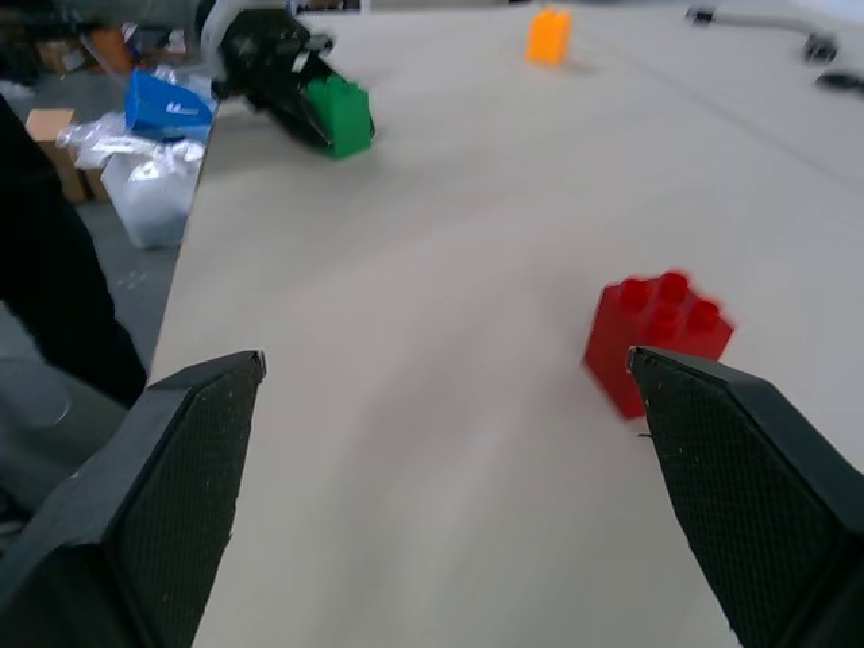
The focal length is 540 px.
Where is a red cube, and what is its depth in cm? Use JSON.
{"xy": [652, 332], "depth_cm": 17.0}
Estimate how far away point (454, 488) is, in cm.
17.2
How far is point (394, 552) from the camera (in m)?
0.155
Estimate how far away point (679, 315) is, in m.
0.170
